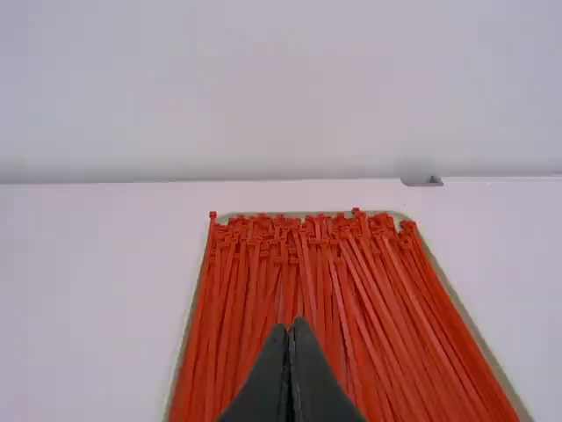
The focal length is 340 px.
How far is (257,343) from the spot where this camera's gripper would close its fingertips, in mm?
208

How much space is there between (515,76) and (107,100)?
617mm

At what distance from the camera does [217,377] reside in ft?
0.861

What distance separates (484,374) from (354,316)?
111 mm

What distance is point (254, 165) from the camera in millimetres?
574

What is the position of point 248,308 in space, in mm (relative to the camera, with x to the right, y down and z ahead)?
(-38, 87, 320)

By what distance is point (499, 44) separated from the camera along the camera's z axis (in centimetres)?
49.4

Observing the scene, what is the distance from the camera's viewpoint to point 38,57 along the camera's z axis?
0.468 m

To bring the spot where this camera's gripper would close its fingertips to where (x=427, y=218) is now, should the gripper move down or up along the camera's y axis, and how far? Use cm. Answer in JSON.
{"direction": "up", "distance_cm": 2.9}

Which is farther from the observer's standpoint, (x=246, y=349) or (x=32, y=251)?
(x=32, y=251)

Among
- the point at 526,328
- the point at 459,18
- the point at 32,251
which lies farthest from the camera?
the point at 459,18

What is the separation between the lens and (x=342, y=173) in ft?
1.936

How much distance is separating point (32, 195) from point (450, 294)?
580 mm

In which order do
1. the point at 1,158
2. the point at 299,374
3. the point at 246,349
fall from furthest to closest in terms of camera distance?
the point at 1,158 → the point at 246,349 → the point at 299,374

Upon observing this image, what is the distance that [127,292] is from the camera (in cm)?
34.5

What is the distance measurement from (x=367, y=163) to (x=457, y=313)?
0.316 meters

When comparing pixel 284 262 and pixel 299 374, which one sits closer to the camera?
pixel 299 374

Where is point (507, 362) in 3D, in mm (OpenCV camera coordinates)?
(186, 126, 288)

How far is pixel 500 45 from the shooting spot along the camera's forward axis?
19.49 inches

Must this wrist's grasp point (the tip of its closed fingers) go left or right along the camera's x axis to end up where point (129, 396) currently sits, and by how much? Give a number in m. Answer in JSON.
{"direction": "left", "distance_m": 0.120}

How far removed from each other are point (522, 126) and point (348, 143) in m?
0.293

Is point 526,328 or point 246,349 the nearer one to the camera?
point 246,349

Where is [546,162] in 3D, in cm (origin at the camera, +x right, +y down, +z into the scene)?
(45.7, -9.2, 60.0)

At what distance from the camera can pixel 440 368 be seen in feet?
0.898

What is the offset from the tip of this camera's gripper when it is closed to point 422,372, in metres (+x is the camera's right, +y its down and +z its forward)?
(0.107, 0.091, 0.176)

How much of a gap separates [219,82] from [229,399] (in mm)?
420

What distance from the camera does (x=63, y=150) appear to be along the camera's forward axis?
1.773ft
